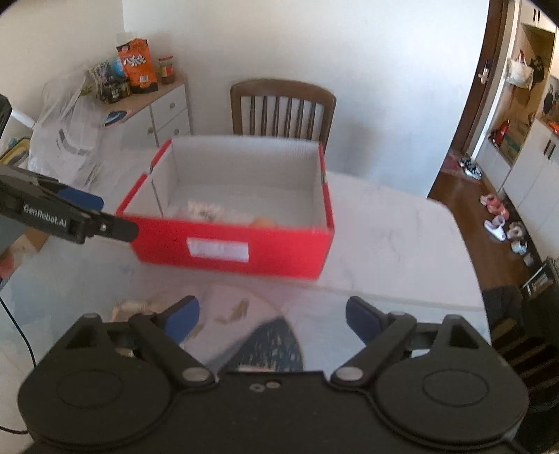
At which pixel can you see a white drawer cabinet, and how far away, in millimeters? It may not be in the frame, in which case answer "absent". (164, 115), 957 millimeters
